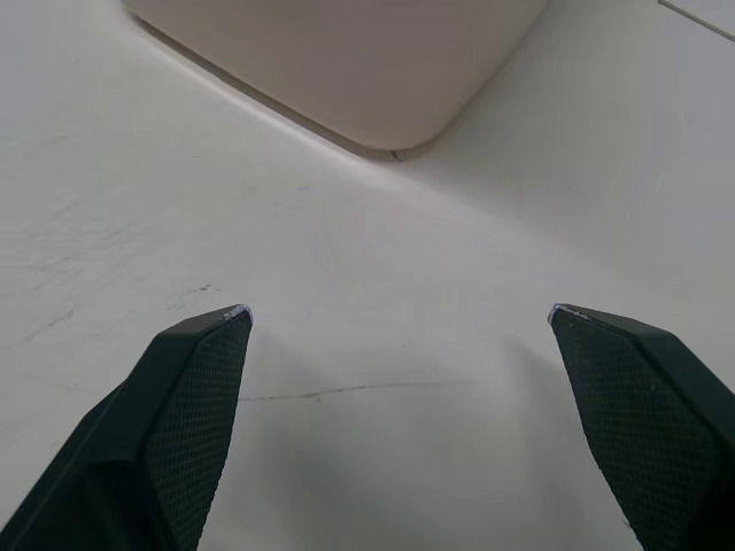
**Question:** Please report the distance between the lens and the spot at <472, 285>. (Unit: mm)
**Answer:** 136

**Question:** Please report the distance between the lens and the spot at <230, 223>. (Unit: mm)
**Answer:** 136

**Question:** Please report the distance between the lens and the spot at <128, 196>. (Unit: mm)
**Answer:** 135

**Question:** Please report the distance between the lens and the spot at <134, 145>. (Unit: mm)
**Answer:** 143

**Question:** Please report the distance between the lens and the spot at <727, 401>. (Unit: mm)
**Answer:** 61

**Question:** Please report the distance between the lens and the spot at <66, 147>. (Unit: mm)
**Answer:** 140

